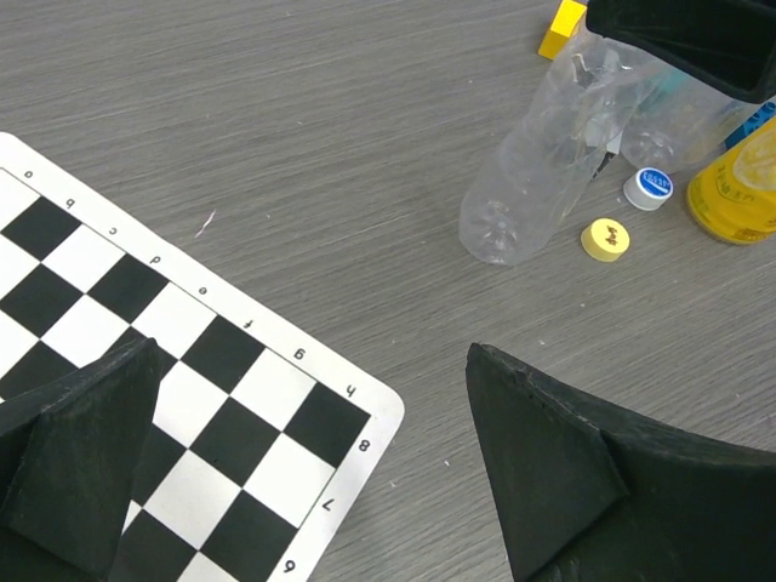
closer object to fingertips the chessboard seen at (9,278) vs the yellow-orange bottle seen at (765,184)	the chessboard
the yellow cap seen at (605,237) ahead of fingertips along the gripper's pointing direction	18 cm
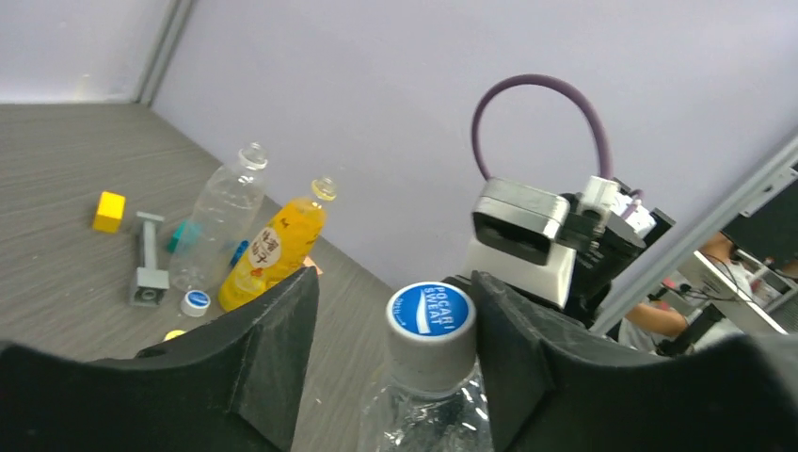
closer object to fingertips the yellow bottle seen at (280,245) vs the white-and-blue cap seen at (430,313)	the white-and-blue cap
